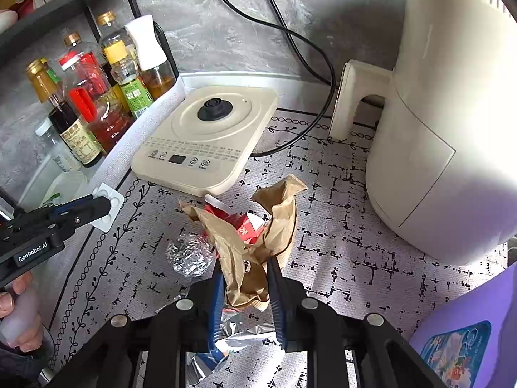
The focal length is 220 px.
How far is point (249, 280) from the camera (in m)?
0.120
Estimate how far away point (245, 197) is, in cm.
26.0
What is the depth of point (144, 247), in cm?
24.5
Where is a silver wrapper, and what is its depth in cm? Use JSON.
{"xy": [190, 254], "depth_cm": 19.2}
